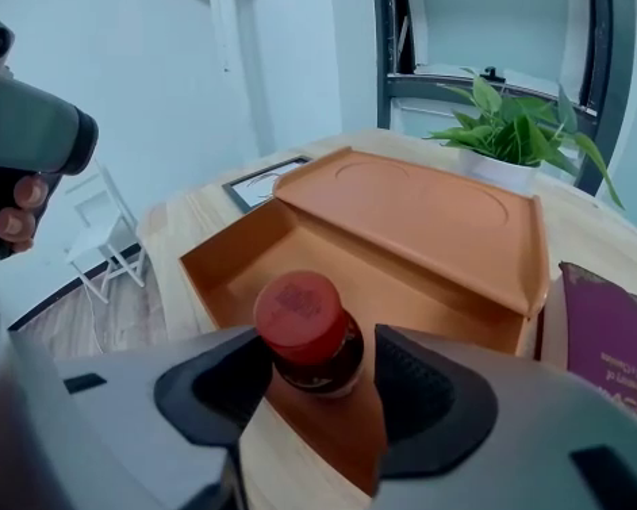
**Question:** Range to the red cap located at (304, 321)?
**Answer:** 7.6cm, roughly.

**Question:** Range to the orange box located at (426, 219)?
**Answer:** 15.1cm, roughly.

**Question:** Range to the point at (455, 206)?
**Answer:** 15.6cm, roughly.

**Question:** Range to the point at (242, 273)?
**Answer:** 21.9cm, roughly.

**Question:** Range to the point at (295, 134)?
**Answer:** 107.1cm, roughly.

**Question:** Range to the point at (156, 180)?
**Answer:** 126.8cm, roughly.

